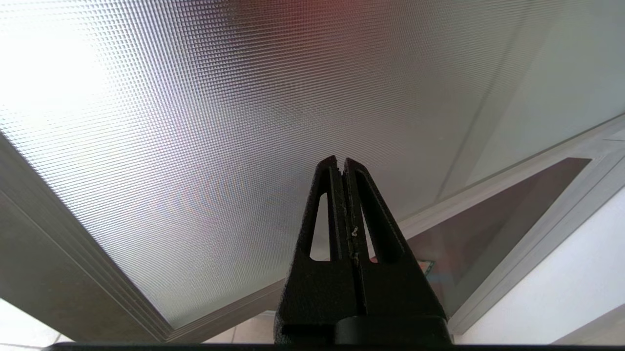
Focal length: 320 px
The z-distance from the camera to the surface at (556, 317) is 584 millimeters.
From the lens, the surface at (596, 286) is about 502 millimeters away.
The depth of the surface at (527, 331) exceeds that of the surface at (601, 186) by 222 millimeters.
